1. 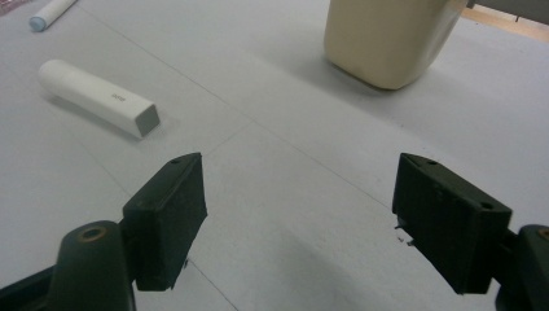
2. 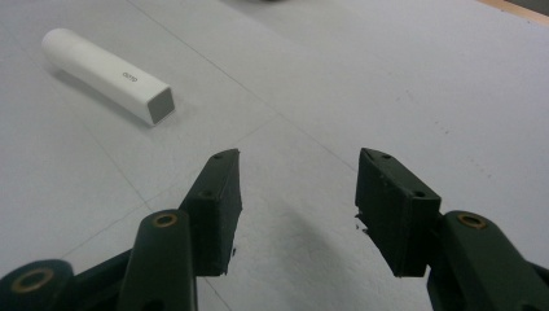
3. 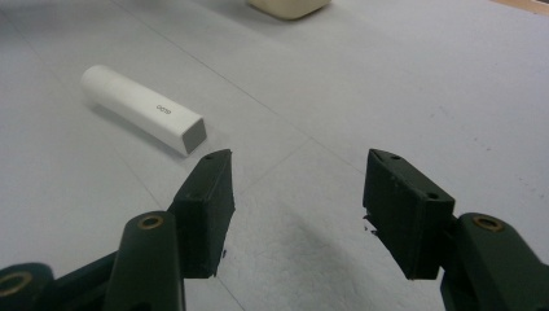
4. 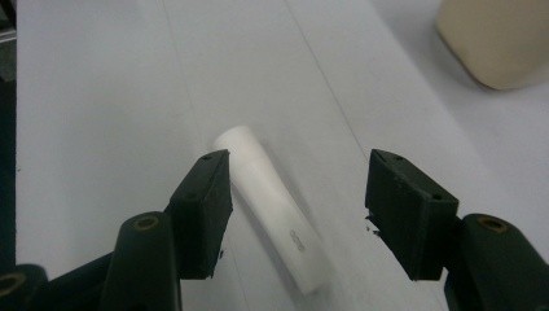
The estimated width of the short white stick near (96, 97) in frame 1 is 2.3 cm.
